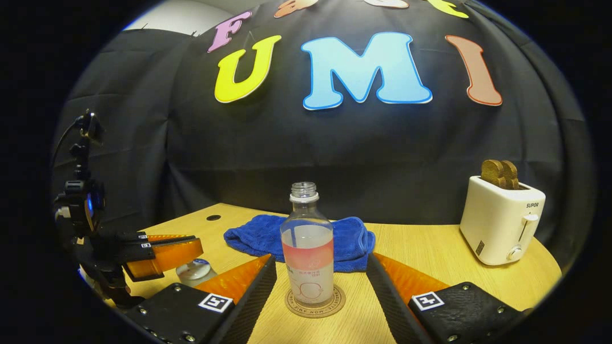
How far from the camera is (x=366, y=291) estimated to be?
219mm

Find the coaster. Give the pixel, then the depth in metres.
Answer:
(315, 304), 0.192 metres

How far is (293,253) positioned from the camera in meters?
0.180

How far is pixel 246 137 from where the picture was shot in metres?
0.630

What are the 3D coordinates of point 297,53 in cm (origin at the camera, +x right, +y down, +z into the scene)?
(-4.0, -45.7, 50.1)

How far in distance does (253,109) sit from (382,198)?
0.536 metres

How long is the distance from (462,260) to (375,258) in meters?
0.288

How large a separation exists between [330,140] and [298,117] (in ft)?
0.432

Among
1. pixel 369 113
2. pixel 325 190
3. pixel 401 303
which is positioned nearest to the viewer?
pixel 401 303

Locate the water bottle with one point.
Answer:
(307,250)

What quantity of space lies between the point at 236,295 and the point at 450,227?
0.523 metres

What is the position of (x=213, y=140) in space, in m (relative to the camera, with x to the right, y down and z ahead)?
(-0.399, -0.156, 0.709)

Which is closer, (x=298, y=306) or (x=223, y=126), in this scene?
(x=298, y=306)

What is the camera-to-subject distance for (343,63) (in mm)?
439

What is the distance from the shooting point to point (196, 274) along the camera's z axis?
19.6 centimetres

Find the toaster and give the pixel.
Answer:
(502, 215)

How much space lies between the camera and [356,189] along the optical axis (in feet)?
1.601

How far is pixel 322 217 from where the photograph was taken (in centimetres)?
19.6

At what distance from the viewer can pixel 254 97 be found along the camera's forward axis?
23.29 inches

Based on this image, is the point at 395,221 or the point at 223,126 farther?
the point at 223,126
